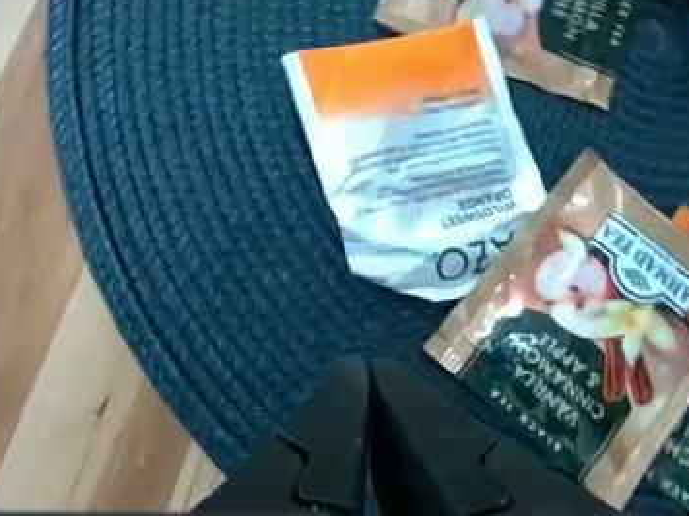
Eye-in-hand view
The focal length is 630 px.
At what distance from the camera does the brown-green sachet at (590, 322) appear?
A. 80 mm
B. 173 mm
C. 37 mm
B. 173 mm
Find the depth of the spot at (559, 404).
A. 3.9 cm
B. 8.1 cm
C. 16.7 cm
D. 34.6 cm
C. 16.7 cm
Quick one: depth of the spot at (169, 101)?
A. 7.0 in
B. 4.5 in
A. 7.0 in
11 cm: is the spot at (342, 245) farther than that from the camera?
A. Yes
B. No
A. Yes
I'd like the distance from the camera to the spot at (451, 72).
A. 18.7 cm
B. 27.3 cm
A. 18.7 cm
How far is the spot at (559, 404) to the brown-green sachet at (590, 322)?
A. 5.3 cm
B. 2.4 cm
B. 2.4 cm
